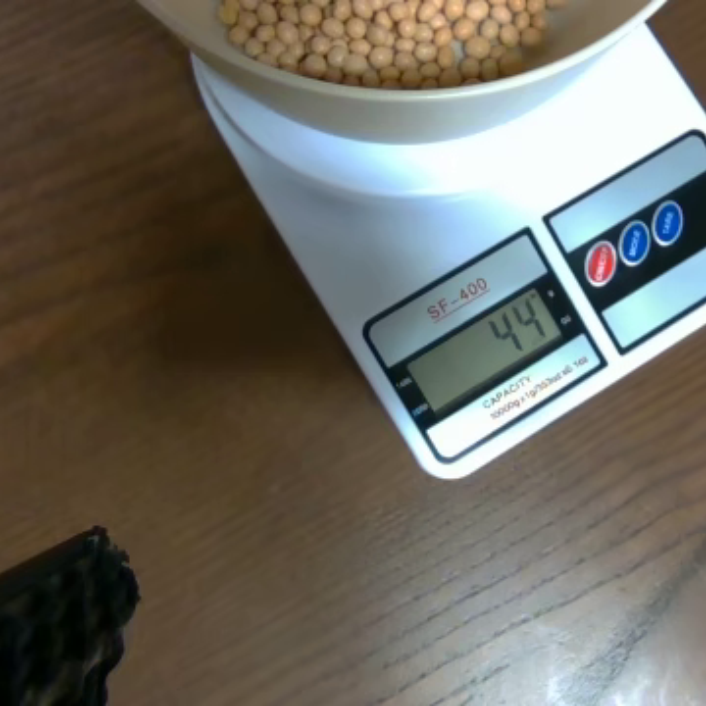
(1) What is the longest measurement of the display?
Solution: Around 5.1 cm, longest side.
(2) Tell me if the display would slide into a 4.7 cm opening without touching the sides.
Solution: Yes
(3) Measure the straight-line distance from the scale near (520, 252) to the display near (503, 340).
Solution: About 3.1 cm.
